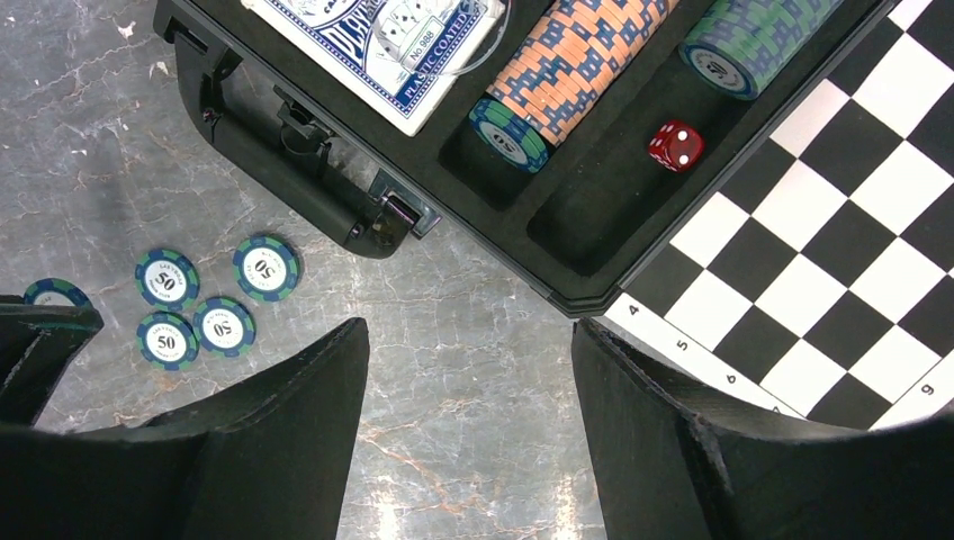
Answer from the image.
need width of the red die
(in mm)

22

For this image, determine the depth of the red die. (in mm)

218

